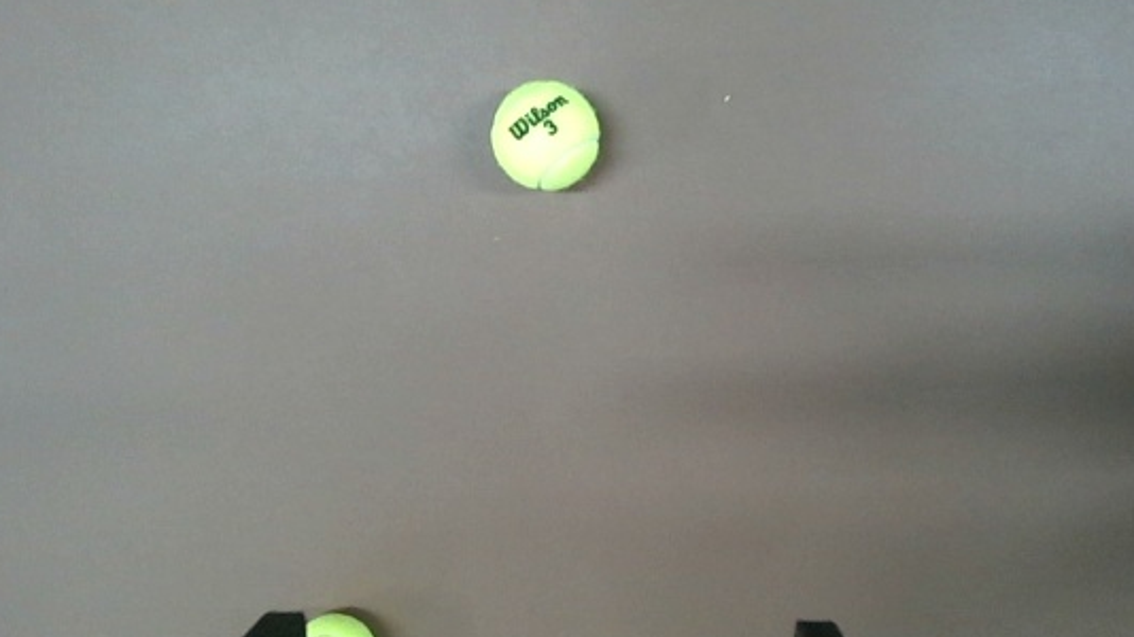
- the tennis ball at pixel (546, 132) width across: 6.7 cm
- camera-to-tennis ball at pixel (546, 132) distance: 49.9 cm
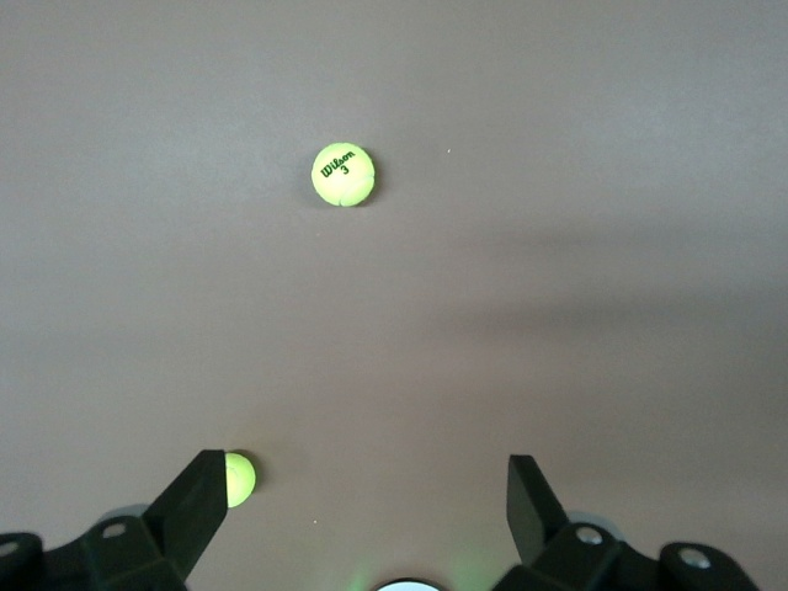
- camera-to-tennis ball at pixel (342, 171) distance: 50.0 cm
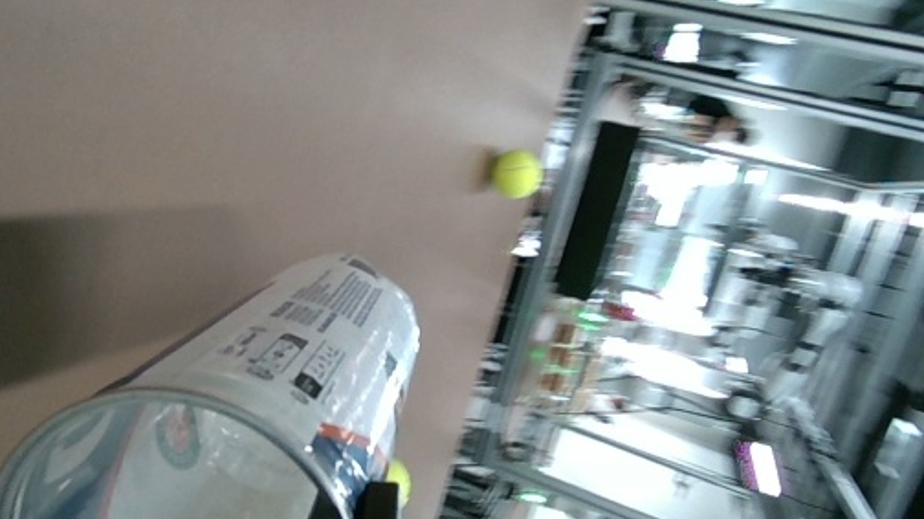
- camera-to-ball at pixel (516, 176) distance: 98.6 cm
